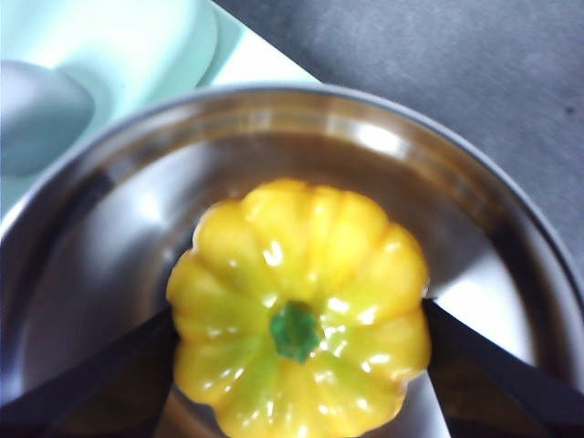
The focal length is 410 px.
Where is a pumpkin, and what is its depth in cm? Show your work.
Position in the image: (299, 305)
Opposite edges: (172, 308), (421, 308)
Span in pixels = 421 − 172 = 249 px
Real span ≈ 6.3 cm
Depth = focal length × real span / span in pixels = 410 × 6.3 / 249 = 10.4 cm
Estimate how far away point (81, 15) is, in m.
0.146
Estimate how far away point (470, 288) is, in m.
0.132
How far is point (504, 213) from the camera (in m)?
0.121
